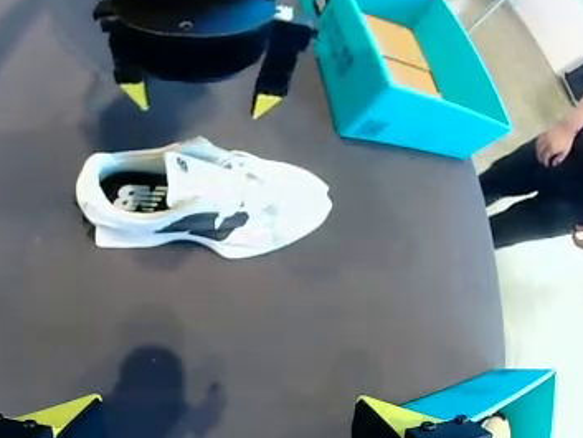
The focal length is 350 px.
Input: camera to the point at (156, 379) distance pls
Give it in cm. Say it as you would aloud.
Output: Thirty-three centimetres.
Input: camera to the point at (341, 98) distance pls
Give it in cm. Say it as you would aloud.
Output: Fifty-two centimetres.
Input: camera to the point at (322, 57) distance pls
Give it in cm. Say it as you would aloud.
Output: Fifty-five centimetres.
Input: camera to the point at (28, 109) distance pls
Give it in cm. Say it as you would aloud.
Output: Thirty-seven centimetres.
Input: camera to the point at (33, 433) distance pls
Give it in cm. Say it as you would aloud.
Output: Five centimetres.
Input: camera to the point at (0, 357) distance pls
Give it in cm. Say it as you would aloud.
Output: Twenty-seven centimetres.
